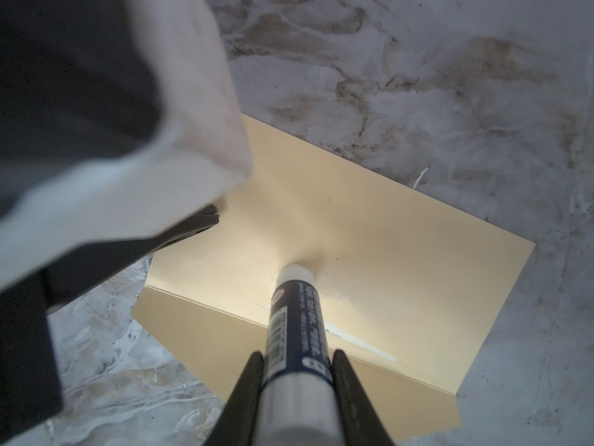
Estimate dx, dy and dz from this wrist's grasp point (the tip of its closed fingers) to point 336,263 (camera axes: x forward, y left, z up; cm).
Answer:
(6.1, -2.6, 2.6)

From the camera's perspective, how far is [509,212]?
157 millimetres

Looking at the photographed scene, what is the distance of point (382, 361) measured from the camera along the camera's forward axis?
0.169 meters

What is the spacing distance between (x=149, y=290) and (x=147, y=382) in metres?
0.061

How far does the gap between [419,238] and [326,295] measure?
0.221ft

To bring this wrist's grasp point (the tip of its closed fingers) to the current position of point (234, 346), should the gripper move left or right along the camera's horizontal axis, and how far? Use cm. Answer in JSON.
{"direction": "left", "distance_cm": 3.9}

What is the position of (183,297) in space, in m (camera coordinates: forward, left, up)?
(0.156, 0.070, -0.043)

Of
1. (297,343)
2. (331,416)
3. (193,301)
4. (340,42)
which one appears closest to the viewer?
(331,416)

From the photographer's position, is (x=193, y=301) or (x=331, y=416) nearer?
(x=331, y=416)

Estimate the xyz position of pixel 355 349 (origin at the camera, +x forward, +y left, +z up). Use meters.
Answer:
(0.167, -0.039, -0.079)

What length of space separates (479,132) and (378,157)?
0.201 feet

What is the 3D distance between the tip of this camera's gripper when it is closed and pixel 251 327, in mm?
74

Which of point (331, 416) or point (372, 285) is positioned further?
point (372, 285)

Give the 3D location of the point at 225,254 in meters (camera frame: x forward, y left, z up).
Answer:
(0.152, 0.043, -0.018)

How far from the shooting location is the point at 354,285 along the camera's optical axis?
0.522ft

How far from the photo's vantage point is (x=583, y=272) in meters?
0.167

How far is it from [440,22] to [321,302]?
165 mm

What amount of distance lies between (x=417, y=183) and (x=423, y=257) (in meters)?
0.044

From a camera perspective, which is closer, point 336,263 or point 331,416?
point 331,416

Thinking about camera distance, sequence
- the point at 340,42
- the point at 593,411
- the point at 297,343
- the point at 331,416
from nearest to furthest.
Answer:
the point at 331,416, the point at 297,343, the point at 340,42, the point at 593,411

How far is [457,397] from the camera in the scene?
7.05 inches

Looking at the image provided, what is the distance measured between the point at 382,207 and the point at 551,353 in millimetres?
160

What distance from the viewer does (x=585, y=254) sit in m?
0.164

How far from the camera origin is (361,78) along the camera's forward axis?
139 millimetres

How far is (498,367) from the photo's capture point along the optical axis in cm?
17.6

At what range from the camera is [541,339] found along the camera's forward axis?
174 millimetres

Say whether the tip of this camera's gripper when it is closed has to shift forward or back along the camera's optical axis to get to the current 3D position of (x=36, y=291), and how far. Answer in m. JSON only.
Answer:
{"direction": "back", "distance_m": 0.029}
